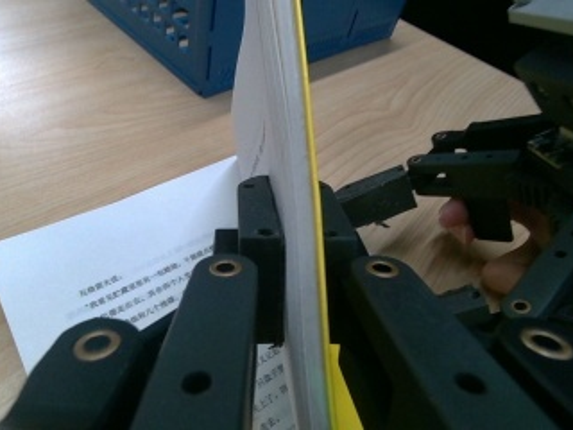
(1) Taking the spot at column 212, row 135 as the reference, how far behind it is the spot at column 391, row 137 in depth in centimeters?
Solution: 4
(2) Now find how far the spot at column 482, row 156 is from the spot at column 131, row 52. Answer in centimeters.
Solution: 27
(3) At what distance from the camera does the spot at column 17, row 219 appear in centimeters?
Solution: 18
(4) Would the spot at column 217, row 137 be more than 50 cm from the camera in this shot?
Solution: no
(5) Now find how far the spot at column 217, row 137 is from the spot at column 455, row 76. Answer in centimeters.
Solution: 27
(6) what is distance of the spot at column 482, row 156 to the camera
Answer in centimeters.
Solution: 18
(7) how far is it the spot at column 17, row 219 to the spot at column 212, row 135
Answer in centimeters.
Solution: 13
